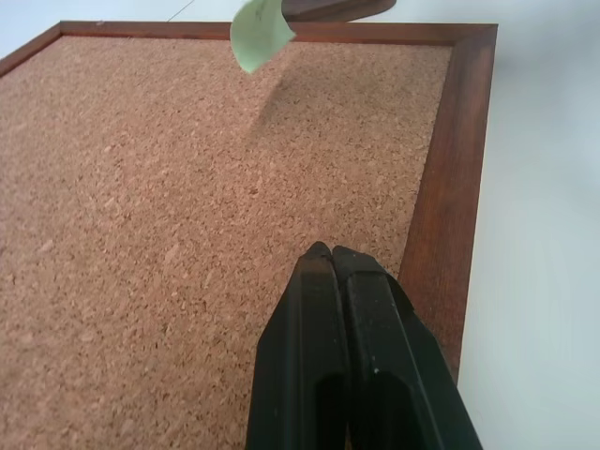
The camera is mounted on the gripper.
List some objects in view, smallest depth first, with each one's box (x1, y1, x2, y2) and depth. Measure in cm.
1. brown wooden object: [0, 22, 497, 370], 9.9 cm
2. framed cork board: [0, 22, 496, 448], 13.4 cm

